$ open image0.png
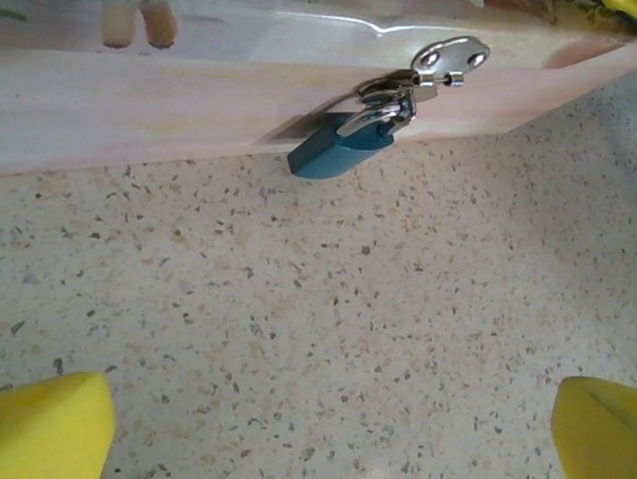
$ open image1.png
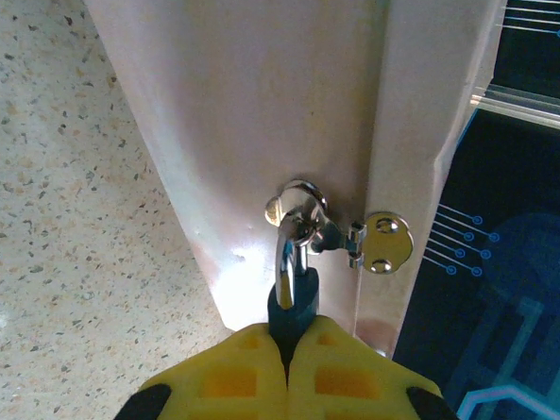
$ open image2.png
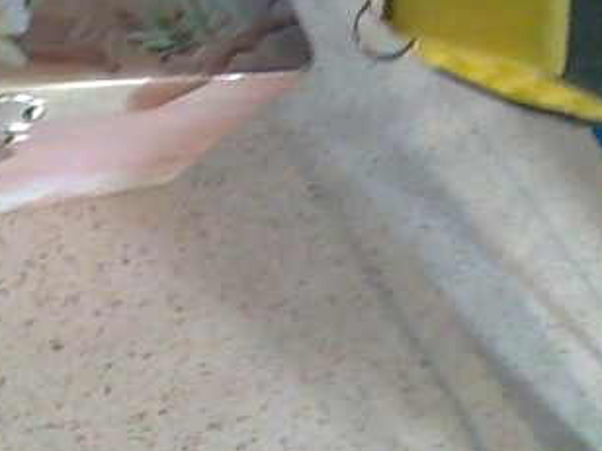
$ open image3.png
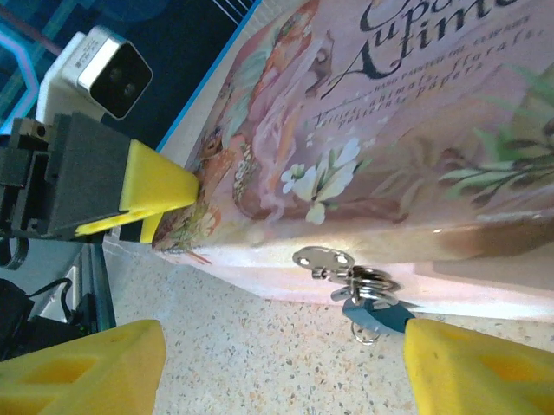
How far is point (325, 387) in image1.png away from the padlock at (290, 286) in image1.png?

0.022 metres

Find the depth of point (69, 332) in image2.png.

0.246 metres

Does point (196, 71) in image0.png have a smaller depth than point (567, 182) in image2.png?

Yes

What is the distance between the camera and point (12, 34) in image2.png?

0.174 metres

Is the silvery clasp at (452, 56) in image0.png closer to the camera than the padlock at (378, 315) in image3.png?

Yes

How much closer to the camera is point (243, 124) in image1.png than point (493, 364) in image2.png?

0.311 metres

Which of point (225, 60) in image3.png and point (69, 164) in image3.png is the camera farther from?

Point (225, 60) in image3.png

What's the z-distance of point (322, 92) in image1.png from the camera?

0.077 metres

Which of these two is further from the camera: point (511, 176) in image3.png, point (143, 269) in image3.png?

Point (143, 269) in image3.png

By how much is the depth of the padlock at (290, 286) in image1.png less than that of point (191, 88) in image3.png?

0.620 metres

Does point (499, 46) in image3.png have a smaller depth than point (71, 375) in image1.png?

Yes

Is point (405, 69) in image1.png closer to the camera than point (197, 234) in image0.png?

Yes

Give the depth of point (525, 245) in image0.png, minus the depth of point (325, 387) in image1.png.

0.162 metres

